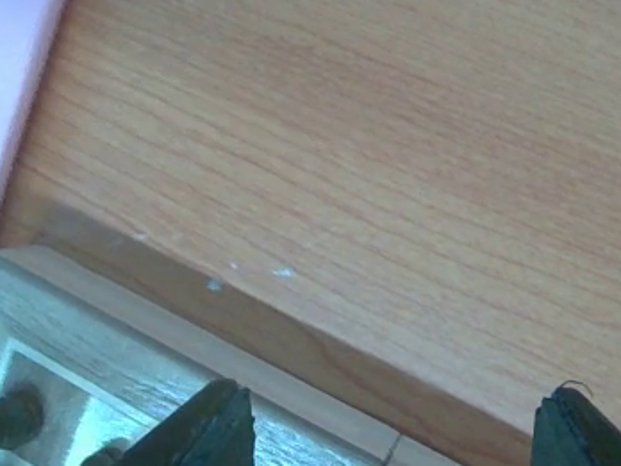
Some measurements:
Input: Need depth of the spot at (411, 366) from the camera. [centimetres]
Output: Looks like 21.5 cm.
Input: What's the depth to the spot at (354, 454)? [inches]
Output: I'd say 7.8 in.
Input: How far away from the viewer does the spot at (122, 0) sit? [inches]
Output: About 9.2 in from the camera.
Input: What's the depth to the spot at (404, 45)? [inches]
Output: It's roughly 8.1 in from the lens.
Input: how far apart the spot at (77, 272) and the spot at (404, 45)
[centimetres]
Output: 13.0 cm or so.
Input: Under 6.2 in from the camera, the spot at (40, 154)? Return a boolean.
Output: False
